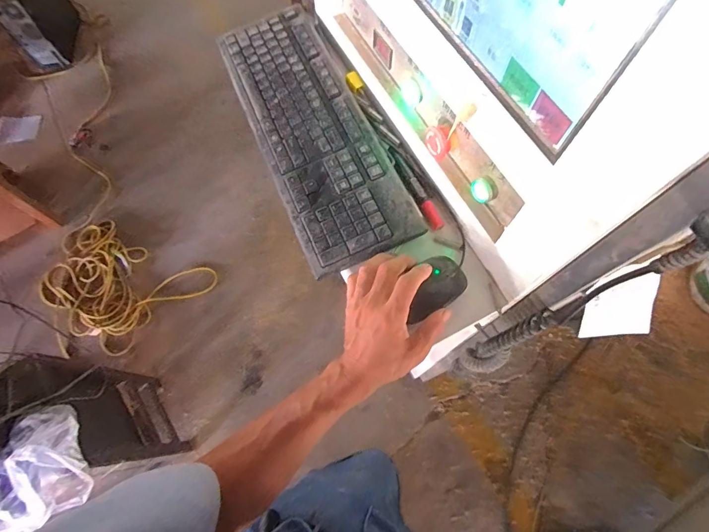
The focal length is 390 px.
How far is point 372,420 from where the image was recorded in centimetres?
141.5

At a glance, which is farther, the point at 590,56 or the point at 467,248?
the point at 467,248

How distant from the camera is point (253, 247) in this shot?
168.5 cm

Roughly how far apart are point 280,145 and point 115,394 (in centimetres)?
101.1

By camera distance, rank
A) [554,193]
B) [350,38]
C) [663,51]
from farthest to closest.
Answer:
[350,38] > [554,193] > [663,51]

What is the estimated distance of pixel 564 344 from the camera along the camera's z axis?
1476 millimetres

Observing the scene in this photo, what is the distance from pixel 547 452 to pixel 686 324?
779 millimetres

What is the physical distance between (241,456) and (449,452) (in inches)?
44.18

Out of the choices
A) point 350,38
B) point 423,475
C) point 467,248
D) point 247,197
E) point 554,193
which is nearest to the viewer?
point 554,193

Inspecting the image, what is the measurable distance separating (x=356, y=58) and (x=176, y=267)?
1403 millimetres

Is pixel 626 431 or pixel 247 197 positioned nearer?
pixel 626 431

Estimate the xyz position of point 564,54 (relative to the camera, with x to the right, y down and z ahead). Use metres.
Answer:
(0.141, -0.142, 0.259)

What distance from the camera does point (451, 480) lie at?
4.319 feet

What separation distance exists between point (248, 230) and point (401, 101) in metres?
1.30

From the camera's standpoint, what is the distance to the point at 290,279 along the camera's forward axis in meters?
1.62

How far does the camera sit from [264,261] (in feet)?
5.42

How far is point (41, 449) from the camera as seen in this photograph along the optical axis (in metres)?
0.72

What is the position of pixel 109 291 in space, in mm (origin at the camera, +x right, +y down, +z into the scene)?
(-1023, 104, 1617)

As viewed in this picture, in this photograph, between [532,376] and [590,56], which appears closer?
[590,56]

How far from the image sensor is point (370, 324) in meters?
0.42

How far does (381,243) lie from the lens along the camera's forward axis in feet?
1.57

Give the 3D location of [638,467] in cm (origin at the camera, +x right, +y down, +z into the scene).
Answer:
(92.1, 65.3, 125.9)

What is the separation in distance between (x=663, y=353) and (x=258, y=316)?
5.373ft
